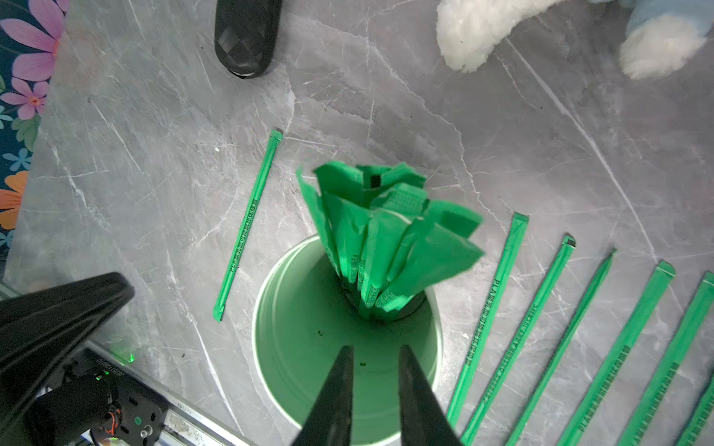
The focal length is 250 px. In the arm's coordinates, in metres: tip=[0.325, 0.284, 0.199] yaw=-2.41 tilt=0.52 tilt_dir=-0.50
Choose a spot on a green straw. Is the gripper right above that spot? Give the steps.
Green straw: pixel (276, 136)
Spot straight below the gripper: (400, 271)
Gap right in the image ≈ -0.146 m
Gap up in the image ≈ 0.143 m
Image right, in the arm's axes = (cos(yaw), sin(yaw)) = (cos(-2.41), sin(-2.41)) = (-0.744, -0.668)
Image up, in the arm's axes = (-sin(yaw), cos(yaw)) = (0.668, -0.744)
Move = gap right × image right + gap up × image up = -0.146 × (-0.744, -0.668) + 0.143 × (0.668, -0.744) = (0.204, -0.009) m
Goal = tip + move = (0.325, 0.284) + (0.204, -0.009) = (0.529, 0.275) m
Length of the move = √(0.204² + (-0.009)²) = 0.204 m
Lined up (within 0.02 m)? 0.204 ≥ 0.02, so no
